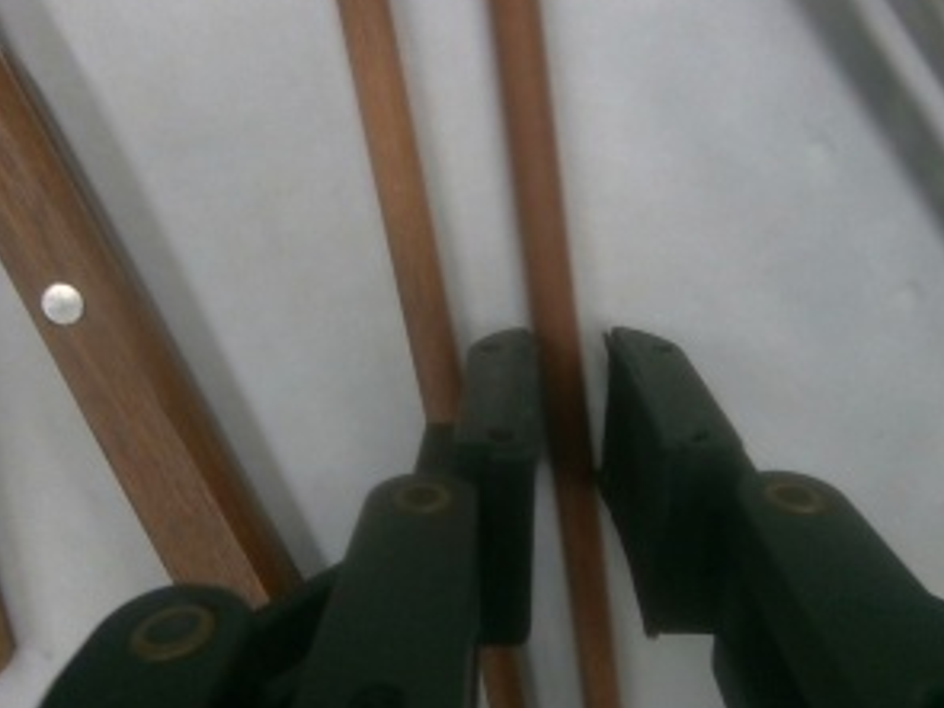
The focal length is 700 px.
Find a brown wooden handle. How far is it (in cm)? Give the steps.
Position in the image: (107, 337)
Edge pixels: (55, 360), (147, 308)
Apparent span = √((147 − 55)² + (360 − 308)²) = 106 px
Actual span ≈ 1.5 cm
Depth = focal length × actual span / apparent span = 700 × 1.5 / 106 = 9.9 cm
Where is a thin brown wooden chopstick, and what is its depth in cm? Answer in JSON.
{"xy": [529, 200], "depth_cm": 10.7}
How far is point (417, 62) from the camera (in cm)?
10.7
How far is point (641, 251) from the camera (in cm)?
10.9
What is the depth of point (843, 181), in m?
0.106
